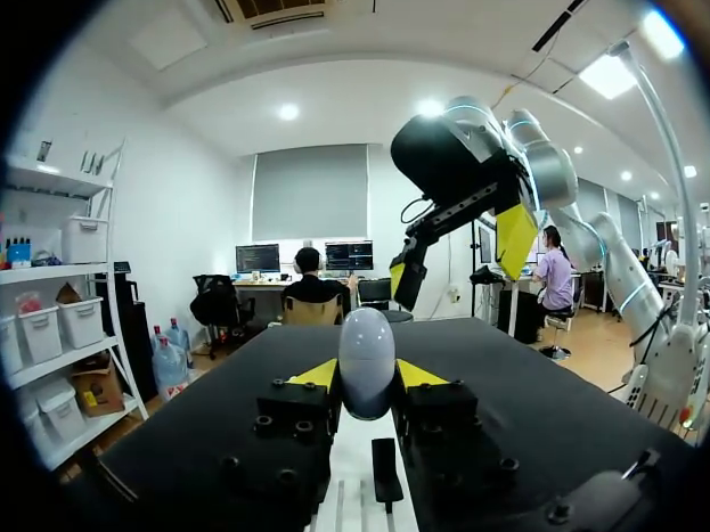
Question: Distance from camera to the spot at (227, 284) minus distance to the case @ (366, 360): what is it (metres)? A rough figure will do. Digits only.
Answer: 1.8

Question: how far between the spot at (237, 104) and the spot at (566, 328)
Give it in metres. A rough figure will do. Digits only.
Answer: 4.3

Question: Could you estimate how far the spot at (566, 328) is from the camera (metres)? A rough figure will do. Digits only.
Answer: 1.9

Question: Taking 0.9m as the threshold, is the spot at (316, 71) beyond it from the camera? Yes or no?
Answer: yes

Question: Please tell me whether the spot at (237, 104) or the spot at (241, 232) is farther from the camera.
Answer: spot at (241, 232)

